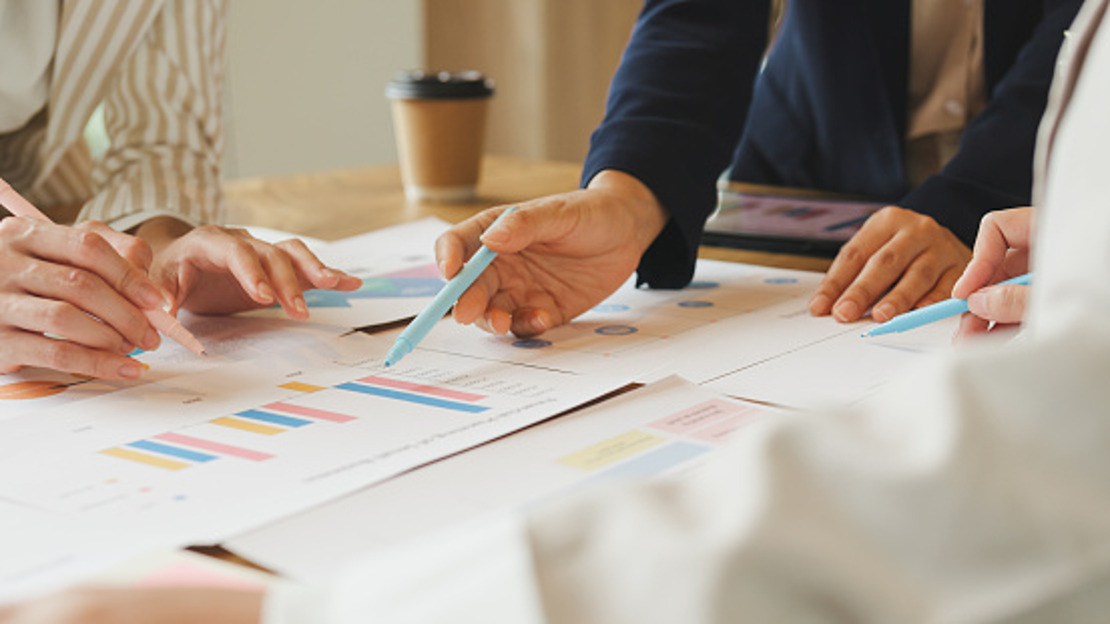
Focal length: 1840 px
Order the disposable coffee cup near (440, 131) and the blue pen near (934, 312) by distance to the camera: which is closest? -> blue pen
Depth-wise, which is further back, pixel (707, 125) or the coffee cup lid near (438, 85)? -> coffee cup lid near (438, 85)
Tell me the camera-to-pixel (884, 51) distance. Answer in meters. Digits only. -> 1.51
